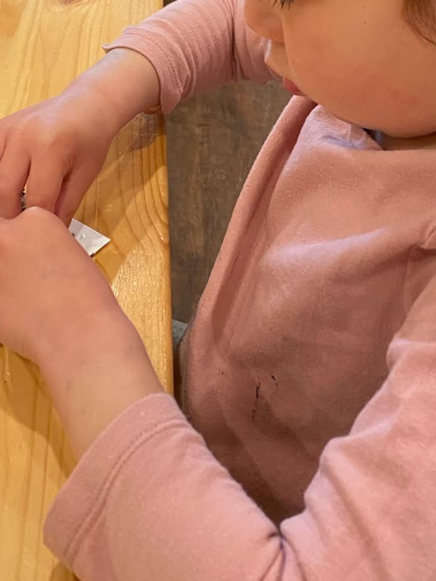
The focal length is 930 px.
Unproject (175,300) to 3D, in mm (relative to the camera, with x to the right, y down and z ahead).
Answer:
(-77, 15, 1688)

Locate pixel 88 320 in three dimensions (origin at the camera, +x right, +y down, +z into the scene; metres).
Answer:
(-0.07, 0.02, 0.53)

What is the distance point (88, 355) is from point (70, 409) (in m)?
0.03

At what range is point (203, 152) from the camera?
199cm

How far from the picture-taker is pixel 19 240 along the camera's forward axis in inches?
22.4

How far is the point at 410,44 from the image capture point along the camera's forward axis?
471 millimetres

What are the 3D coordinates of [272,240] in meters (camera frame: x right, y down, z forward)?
(0.04, -0.04, 0.65)

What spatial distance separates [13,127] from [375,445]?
1.11ft

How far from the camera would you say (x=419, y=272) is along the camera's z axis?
52cm

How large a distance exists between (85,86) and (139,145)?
65 mm

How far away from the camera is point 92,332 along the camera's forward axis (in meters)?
0.52

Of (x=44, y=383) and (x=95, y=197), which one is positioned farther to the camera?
(x=95, y=197)

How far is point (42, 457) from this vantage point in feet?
1.66

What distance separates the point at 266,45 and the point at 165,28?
89 millimetres

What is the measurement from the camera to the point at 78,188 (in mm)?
661

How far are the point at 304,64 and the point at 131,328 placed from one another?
7.0 inches

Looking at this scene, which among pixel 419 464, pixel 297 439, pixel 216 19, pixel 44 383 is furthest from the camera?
pixel 216 19

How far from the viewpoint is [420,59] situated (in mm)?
478

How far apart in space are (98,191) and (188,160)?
1305mm

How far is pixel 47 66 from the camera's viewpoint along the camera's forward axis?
2.46 ft

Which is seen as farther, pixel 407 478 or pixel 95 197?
pixel 95 197

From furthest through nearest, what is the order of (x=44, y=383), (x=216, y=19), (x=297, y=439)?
(x=216, y=19), (x=297, y=439), (x=44, y=383)

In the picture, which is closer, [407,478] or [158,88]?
[407,478]
